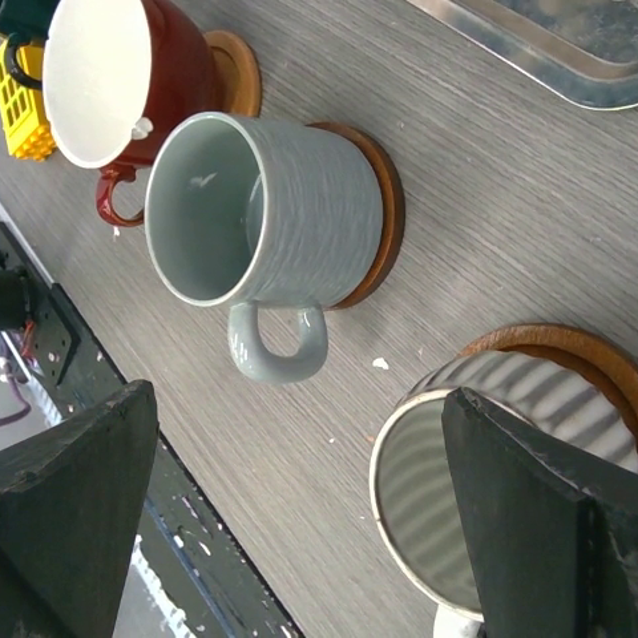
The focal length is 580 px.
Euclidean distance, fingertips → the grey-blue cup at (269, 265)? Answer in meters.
0.119
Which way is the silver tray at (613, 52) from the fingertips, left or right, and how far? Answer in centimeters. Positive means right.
+13.0
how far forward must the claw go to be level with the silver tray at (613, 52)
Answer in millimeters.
158
